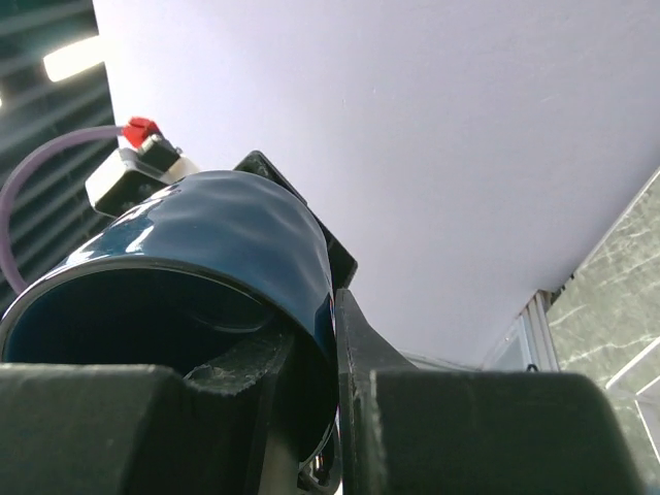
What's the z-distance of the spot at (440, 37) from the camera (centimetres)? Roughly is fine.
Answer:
55 centimetres
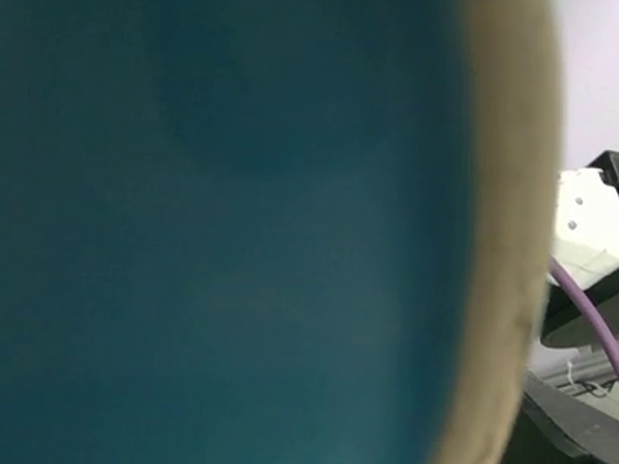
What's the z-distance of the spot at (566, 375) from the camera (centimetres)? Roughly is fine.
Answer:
87 centimetres
